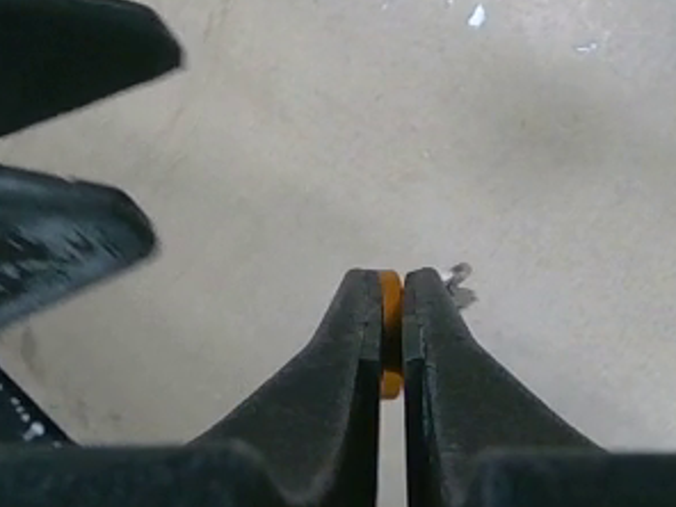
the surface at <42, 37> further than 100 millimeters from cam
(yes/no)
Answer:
Yes.
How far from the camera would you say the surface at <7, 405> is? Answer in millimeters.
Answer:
Approximately 405 millimeters.
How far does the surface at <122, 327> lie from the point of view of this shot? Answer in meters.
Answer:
Approximately 0.368 meters.
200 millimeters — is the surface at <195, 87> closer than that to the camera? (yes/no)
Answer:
No.
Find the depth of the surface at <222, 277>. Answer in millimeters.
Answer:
Approximately 339 millimeters.
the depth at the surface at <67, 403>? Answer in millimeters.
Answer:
Approximately 388 millimeters.
